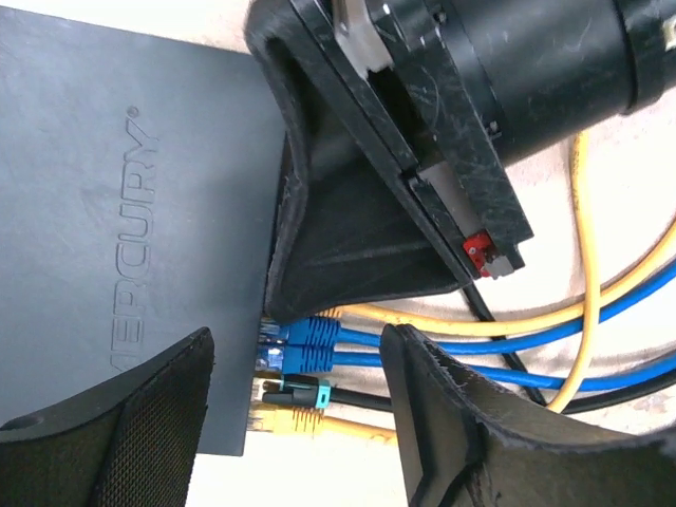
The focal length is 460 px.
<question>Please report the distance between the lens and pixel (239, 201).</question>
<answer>~162 millimetres.</answer>
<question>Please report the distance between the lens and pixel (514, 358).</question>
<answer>~215 millimetres.</answer>
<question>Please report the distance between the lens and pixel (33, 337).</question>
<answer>~163 millimetres.</answer>
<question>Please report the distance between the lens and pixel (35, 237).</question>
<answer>~155 millimetres.</answer>
